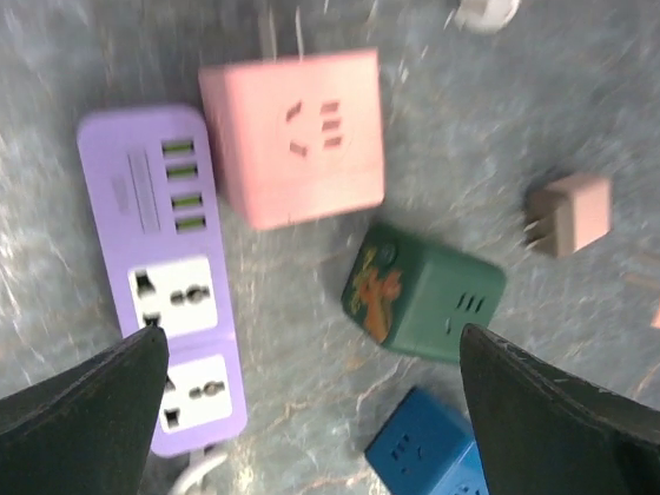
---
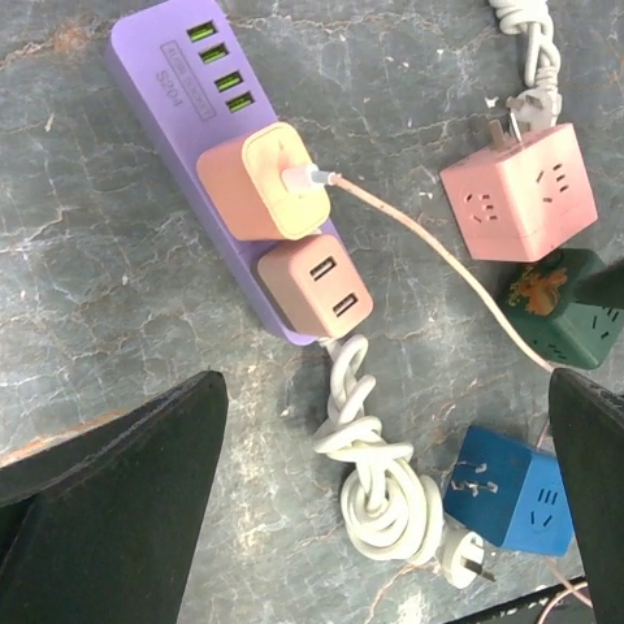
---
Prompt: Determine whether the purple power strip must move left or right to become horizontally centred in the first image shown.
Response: right

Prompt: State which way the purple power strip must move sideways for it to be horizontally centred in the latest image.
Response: right

